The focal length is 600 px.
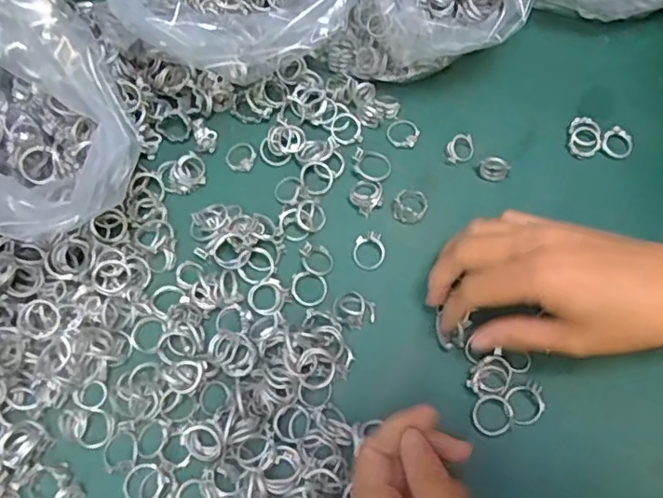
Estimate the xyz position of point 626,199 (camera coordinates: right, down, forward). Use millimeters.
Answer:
(196, -33, 389)

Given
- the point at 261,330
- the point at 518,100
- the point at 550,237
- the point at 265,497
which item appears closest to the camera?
the point at 550,237

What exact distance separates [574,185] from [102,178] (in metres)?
0.29

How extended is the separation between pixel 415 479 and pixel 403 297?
12.3 centimetres

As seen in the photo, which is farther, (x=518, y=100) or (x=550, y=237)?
(x=518, y=100)

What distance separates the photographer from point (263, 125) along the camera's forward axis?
0.42 m

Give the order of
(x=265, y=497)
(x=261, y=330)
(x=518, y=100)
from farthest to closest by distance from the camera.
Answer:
(x=518, y=100), (x=261, y=330), (x=265, y=497)

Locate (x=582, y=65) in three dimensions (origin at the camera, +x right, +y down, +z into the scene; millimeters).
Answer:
(178, -130, 418)

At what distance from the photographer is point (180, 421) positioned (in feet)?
1.14

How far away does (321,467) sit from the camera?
31.8cm

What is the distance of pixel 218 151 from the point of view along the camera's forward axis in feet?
1.37

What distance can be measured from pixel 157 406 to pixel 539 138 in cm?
29.4

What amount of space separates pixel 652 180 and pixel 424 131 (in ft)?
0.50

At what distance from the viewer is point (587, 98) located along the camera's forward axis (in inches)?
15.94

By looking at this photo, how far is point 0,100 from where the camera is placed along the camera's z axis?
1.182 feet

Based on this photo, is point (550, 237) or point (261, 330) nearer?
point (550, 237)

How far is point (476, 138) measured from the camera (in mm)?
403

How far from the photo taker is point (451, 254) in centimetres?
32.6

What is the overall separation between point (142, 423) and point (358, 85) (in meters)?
0.26

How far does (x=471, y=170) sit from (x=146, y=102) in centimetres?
22.7

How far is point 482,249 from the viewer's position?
31.0 cm

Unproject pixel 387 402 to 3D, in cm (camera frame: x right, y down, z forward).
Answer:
(3.2, 8.8, 34.4)
